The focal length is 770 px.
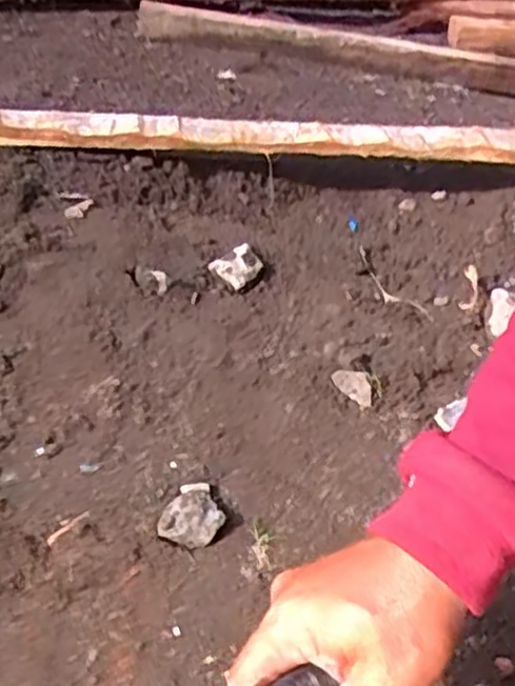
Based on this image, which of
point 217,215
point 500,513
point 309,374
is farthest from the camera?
point 217,215

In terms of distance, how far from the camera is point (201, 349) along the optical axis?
0.66m

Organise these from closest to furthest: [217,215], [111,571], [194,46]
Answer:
[111,571], [217,215], [194,46]

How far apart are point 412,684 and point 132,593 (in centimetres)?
24.7

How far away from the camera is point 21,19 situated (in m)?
1.07

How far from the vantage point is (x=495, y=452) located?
1.124ft

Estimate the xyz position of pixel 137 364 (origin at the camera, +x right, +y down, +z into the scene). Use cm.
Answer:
(-9.9, 1.8, 63.5)

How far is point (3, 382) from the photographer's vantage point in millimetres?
612

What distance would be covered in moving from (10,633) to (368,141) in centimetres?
59.6

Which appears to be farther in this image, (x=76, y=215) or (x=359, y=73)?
(x=359, y=73)

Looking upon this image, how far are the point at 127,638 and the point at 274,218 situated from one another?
486 mm

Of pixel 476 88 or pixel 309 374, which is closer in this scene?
pixel 309 374

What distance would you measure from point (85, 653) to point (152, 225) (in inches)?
16.25

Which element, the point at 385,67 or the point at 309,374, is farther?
the point at 385,67

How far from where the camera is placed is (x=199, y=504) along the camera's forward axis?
55.0 centimetres

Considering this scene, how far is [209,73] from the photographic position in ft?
3.41

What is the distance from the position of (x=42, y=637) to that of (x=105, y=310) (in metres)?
0.27

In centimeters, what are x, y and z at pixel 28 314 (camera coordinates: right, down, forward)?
(-19.0, -2.4, 64.2)

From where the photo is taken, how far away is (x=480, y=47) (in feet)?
4.07

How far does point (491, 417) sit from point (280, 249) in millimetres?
452

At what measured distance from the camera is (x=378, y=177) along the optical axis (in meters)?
0.94

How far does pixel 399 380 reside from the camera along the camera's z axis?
2.215ft

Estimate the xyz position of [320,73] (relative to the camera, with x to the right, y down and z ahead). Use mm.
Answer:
(91, -387, 1097)
